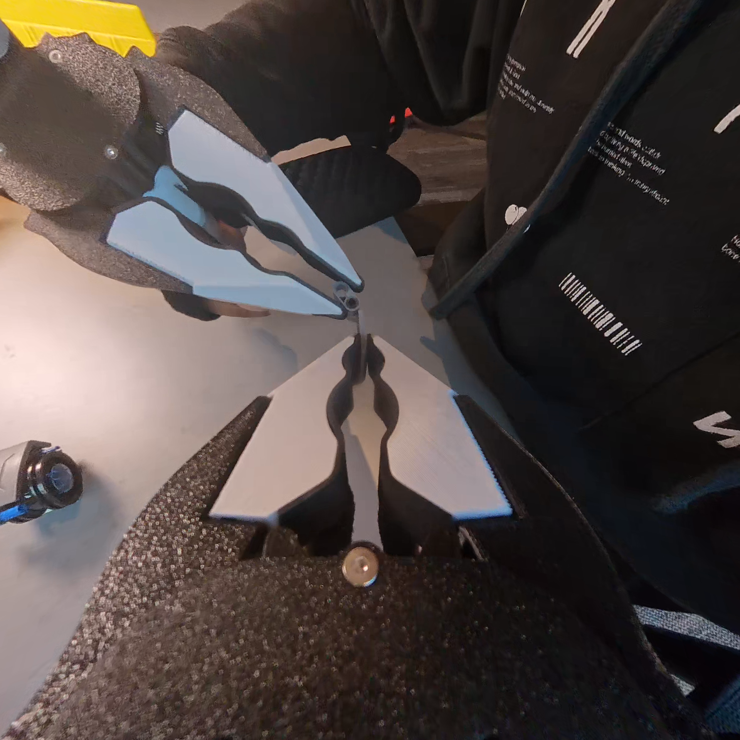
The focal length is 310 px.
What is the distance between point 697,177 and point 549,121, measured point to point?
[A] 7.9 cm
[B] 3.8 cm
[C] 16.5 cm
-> A
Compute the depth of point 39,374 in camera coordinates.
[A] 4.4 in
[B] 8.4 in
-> B
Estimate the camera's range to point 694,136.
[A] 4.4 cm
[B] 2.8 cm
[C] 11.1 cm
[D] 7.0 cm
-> C
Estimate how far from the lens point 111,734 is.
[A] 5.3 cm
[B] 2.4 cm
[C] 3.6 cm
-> C
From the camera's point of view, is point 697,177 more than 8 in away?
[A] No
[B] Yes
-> A
